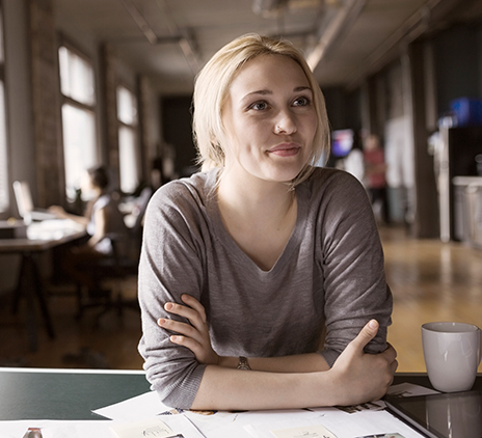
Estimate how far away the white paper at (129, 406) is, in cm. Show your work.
Edge pixels: (93, 411), (172, 407)
True size ≈ 13.7 cm
Size in the image = √((172 - 93)² + (411 - 407)²) = 79 px
Focal length ≈ 560 px
Distance = focal length · true size / size in the image = 560 · 13.7 / 79 = 97.1 cm
